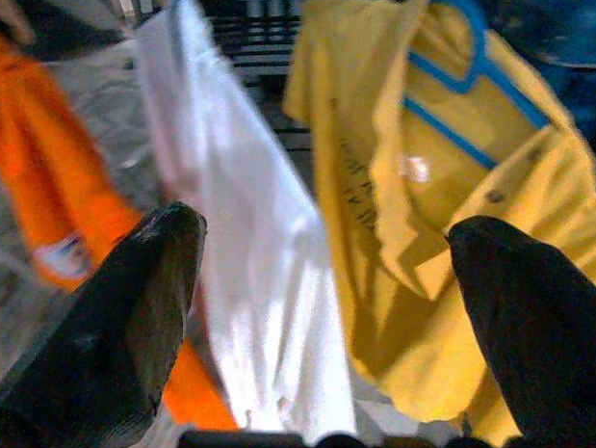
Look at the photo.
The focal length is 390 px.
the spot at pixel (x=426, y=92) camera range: 31.5 centimeters
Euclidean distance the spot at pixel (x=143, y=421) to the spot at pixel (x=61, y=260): 38.1 centimeters
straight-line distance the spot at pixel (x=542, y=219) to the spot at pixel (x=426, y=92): 13.3 centimeters
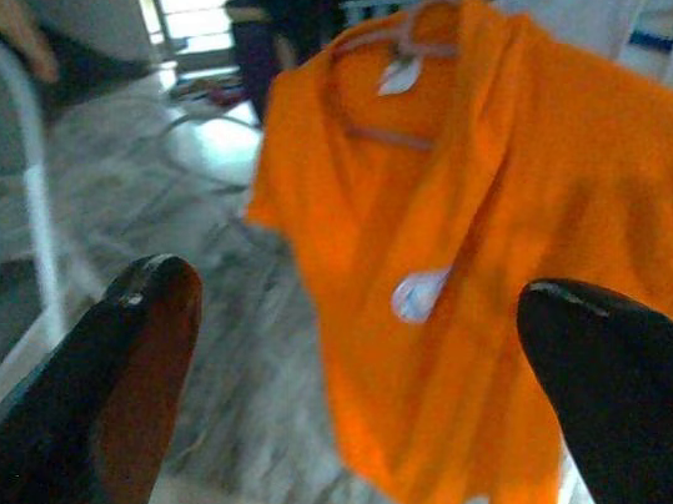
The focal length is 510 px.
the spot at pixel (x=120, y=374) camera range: 6.5 centimeters
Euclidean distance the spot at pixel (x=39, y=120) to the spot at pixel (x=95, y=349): 69.3 centimeters
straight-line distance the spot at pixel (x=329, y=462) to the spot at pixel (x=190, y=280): 84.8 centimeters
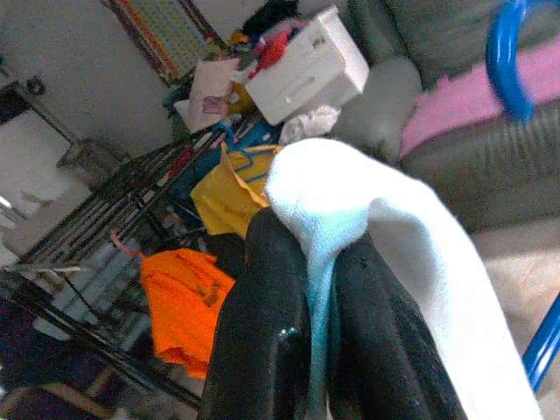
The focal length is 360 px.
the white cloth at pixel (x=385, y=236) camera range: 9.0 centimeters
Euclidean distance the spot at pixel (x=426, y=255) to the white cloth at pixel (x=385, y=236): 1.1 centimeters
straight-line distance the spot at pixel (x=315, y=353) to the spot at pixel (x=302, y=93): 122.9 centimeters
